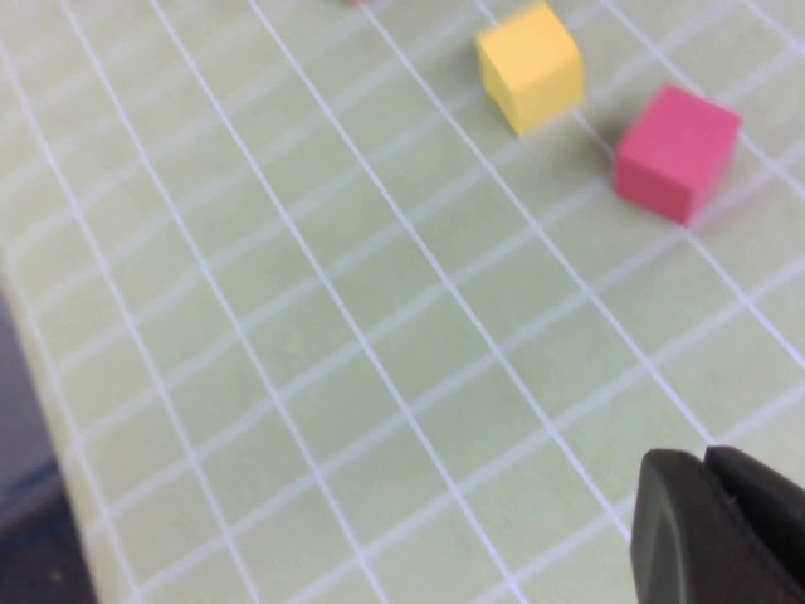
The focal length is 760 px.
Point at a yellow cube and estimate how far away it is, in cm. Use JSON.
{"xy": [531, 66], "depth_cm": 33.4}
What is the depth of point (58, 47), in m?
0.46
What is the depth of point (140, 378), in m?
0.37
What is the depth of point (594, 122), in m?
0.36
